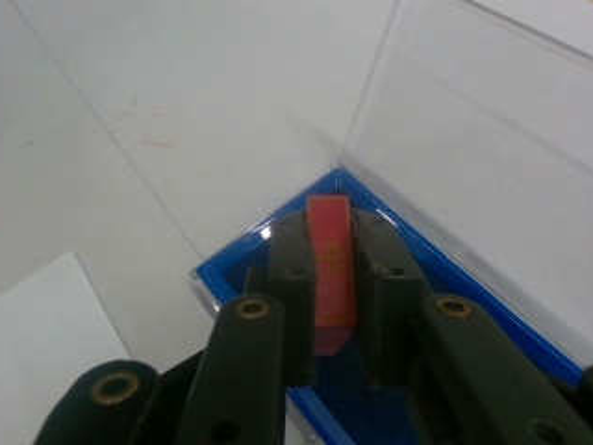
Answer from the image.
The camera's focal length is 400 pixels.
> which one closer to camera, the point at 236,286 or the point at 41,241?
point at 236,286
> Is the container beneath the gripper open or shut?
Open
> Depth estimate for the point at 458,158, please. Answer in centimeters. Number only.
20.8
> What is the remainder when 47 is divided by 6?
5
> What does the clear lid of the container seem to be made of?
Transparent plastic
> Camera-to-point at 293,271 range (centimeters)? Number only.
8.0
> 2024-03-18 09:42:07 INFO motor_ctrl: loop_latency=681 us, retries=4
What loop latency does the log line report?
The log line reports a loop latency of 681 us.
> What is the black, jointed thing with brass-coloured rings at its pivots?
A robot gripper
> Give the depth of the small red block at 332,266 relative to the camera. Answer in centimeters. Number only.
9.5
